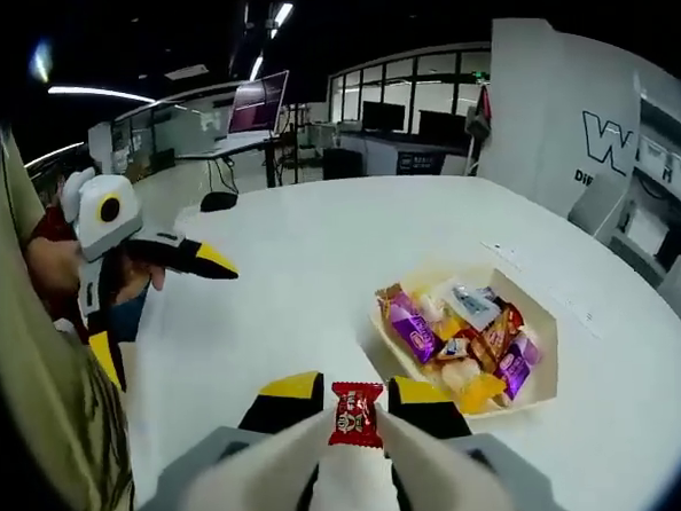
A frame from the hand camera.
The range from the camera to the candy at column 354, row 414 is 11.1 cm.
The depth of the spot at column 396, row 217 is 48.4 cm.
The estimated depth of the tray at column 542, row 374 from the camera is 14.8 cm.
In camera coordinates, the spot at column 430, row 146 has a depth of 207.0 cm.
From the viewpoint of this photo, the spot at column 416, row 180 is 76.1 cm away.
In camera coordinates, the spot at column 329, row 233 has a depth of 41.7 cm.
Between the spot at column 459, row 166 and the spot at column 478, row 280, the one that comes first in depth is the spot at column 478, row 280.
